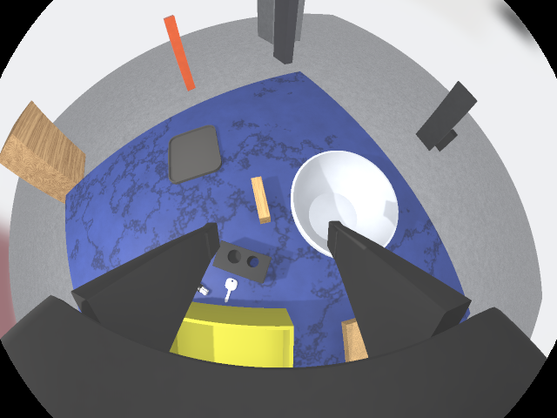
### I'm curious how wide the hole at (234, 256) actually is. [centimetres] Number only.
2.4

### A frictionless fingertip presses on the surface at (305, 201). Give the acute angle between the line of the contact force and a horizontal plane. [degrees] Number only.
37

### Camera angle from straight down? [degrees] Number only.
20

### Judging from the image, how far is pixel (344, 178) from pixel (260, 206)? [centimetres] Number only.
18.9

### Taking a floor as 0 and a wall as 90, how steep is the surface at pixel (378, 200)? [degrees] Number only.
67

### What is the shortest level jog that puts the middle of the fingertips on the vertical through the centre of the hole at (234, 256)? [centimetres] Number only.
6.5

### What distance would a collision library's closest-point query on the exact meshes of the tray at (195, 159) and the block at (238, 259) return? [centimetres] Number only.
17.2

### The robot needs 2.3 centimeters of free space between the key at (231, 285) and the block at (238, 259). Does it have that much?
no

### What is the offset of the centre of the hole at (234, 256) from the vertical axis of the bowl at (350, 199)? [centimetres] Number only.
21.5

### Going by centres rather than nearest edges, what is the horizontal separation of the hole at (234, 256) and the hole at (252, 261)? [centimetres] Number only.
3.3

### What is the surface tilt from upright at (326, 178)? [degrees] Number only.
33

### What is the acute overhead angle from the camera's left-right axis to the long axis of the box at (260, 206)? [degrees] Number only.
77

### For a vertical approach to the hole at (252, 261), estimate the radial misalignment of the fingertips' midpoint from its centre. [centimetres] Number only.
3.3

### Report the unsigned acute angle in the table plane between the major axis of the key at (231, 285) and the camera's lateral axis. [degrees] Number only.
73

